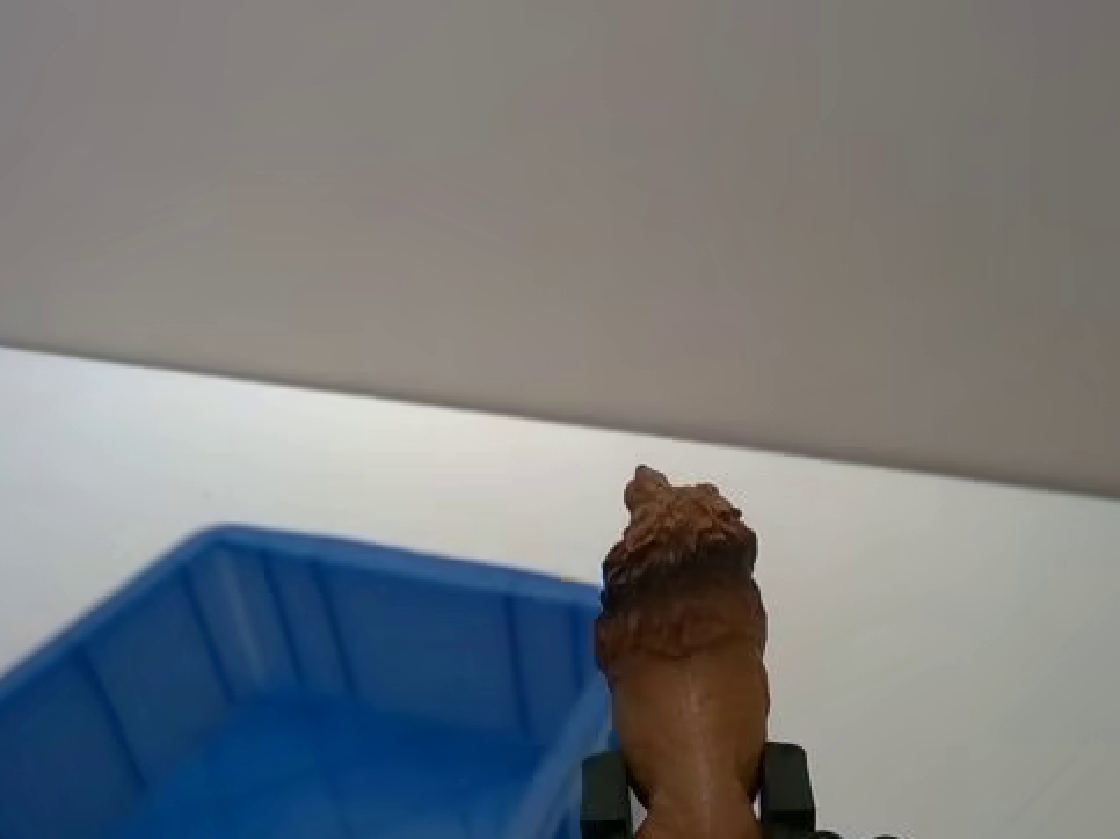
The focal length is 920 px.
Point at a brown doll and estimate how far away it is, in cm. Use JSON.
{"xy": [680, 631], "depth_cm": 16.9}
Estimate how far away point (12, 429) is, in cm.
55.8
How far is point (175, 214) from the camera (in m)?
0.581
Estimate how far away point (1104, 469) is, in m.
0.502
